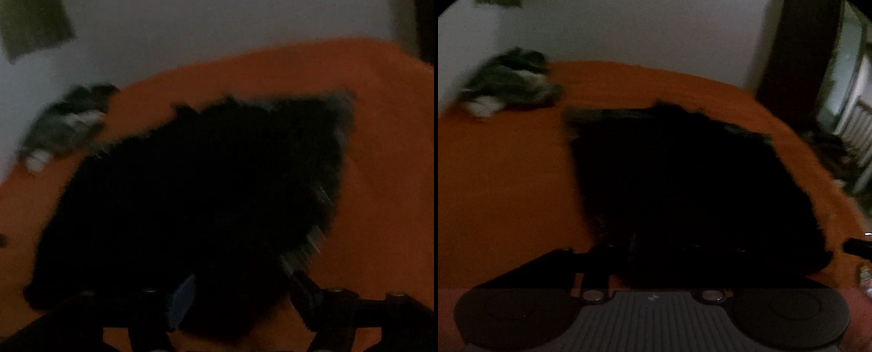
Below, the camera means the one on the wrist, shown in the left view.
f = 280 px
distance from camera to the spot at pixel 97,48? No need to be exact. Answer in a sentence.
The depth of the spot at pixel 97,48 is 142 cm.

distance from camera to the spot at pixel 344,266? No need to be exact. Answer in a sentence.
The depth of the spot at pixel 344,266 is 23 cm.

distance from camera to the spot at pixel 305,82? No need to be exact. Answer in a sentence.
The depth of the spot at pixel 305,82 is 67 cm.

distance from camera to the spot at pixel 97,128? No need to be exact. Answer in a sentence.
The depth of the spot at pixel 97,128 is 86 cm.

